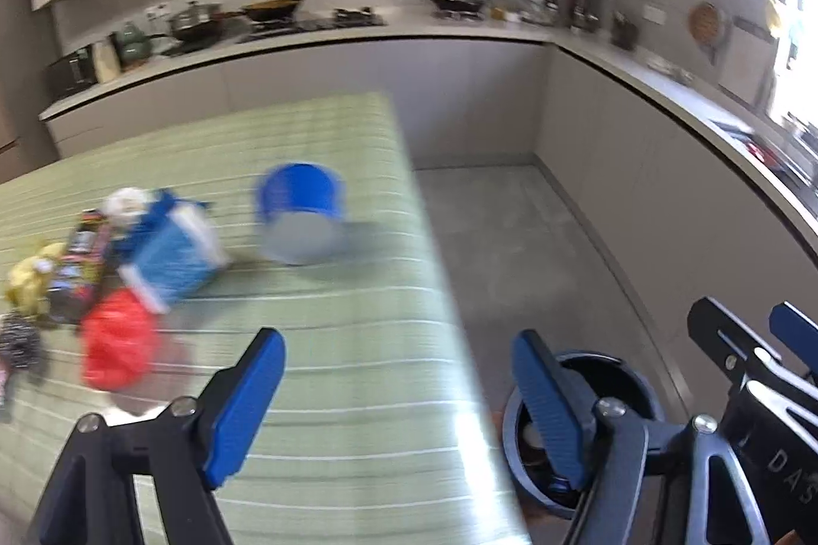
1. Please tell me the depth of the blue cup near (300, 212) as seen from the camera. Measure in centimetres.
26.4 centimetres
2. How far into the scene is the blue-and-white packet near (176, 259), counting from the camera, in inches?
9.8 inches
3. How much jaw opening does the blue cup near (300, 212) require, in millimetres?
71 millimetres
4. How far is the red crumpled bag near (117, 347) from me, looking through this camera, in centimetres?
19.3 centimetres
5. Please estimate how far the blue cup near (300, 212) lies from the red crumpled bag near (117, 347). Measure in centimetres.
17.4 centimetres
